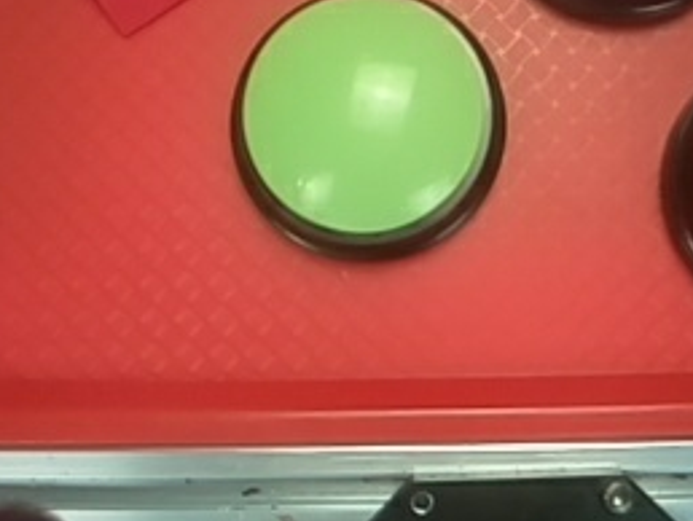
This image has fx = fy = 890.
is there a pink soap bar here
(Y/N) N.
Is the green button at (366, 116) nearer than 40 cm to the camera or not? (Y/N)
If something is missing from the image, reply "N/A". Y.
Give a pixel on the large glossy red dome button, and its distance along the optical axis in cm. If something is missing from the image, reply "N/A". N/A
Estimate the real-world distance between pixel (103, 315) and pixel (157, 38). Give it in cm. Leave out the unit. 9.1
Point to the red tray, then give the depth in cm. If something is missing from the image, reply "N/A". (167, 339), 29.2 cm
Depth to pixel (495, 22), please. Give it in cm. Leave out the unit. 28.1
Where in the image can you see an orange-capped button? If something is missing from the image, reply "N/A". N/A
